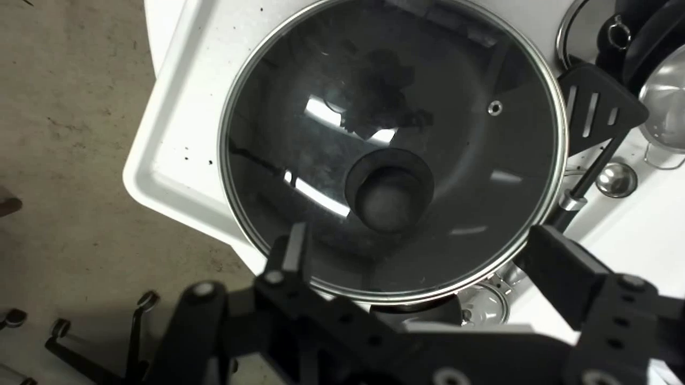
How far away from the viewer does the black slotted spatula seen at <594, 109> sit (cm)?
about 31.2 centimetres

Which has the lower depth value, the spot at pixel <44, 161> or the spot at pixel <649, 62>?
the spot at pixel <649, 62>

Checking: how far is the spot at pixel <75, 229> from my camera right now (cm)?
about 135.2 centimetres

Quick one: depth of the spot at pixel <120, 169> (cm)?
about 125.5 centimetres

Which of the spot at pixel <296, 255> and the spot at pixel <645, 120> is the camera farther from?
the spot at pixel <645, 120>

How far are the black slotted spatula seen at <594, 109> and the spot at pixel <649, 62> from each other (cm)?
about 4.9 centimetres

